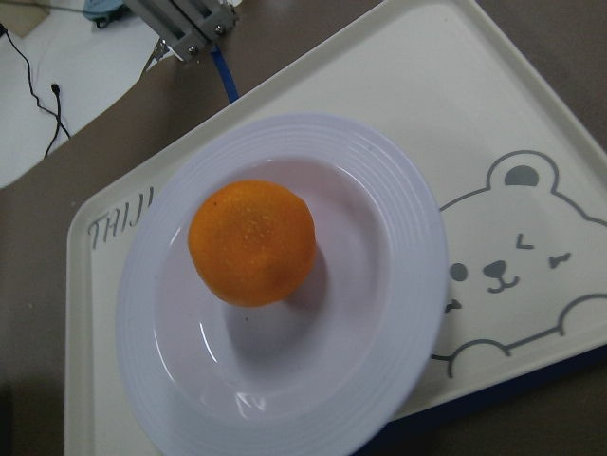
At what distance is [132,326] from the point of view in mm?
285

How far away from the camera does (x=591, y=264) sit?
20.8cm

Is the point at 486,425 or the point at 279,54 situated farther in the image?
the point at 279,54

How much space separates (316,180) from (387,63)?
11.1cm

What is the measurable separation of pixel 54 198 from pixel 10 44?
61.8cm

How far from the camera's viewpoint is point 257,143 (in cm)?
28.8

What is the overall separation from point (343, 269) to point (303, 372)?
6.2 centimetres

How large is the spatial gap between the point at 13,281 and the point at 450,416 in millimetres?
447

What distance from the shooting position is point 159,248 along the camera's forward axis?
11.65 inches

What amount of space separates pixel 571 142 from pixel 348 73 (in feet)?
0.525

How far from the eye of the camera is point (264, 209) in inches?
8.71

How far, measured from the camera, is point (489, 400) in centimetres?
21.2

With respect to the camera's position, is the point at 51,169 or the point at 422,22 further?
the point at 51,169

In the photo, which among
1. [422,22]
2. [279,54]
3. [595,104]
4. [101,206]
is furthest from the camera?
[101,206]

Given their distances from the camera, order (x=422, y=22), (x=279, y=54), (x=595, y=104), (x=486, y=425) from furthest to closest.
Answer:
(x=279, y=54) > (x=422, y=22) > (x=595, y=104) > (x=486, y=425)

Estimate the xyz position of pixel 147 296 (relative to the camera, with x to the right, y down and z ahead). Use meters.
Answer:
(-0.102, 0.046, 0.286)

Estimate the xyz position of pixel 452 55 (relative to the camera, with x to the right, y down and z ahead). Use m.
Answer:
(0.098, -0.113, 0.288)

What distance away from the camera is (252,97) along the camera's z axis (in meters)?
0.352

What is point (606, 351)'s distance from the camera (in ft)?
0.641

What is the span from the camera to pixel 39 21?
2.736ft

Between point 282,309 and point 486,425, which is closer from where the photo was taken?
point 486,425

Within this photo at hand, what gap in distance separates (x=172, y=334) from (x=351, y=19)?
27.0 centimetres

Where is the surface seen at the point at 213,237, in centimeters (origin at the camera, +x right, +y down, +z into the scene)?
(-4.5, 0.6, 22.1)
